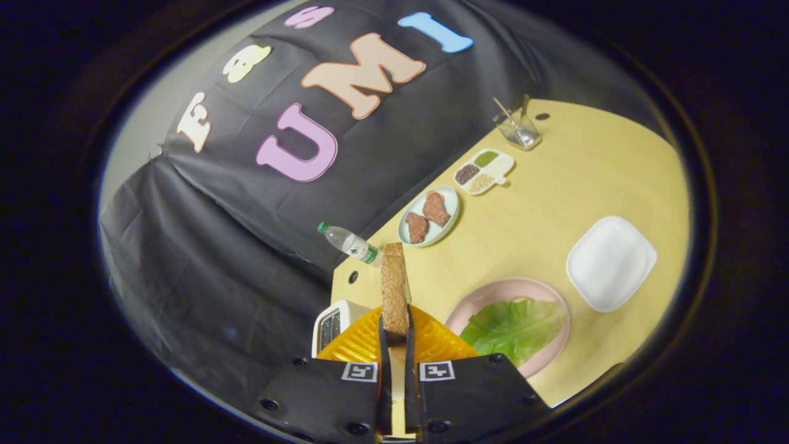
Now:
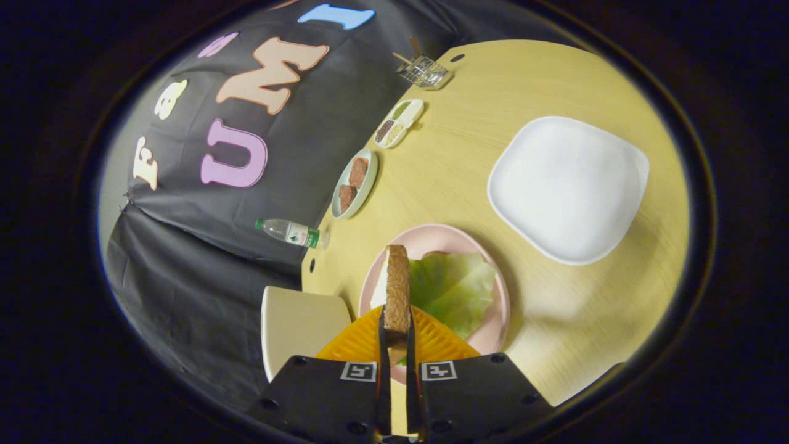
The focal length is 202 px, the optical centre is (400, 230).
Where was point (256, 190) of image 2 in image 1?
[311, 188]
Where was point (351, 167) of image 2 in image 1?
[425, 198]
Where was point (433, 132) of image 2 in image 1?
[520, 195]
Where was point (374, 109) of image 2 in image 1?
[450, 143]
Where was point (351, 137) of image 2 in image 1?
[421, 164]
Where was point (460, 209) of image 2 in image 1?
[540, 271]
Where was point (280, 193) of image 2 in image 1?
[335, 199]
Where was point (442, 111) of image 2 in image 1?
[529, 176]
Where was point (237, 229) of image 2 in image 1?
[275, 220]
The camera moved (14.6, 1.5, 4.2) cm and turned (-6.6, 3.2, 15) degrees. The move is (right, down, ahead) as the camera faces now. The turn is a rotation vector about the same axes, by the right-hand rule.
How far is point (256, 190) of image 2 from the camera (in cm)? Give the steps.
Match in image 1: (311, 188)
Lens distortion: too large to triangulate
Depth ≈ 68.5 cm
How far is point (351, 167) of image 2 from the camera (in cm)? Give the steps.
Match in image 1: (425, 198)
Lens distortion: too large to triangulate
Depth ≈ 56.8 cm
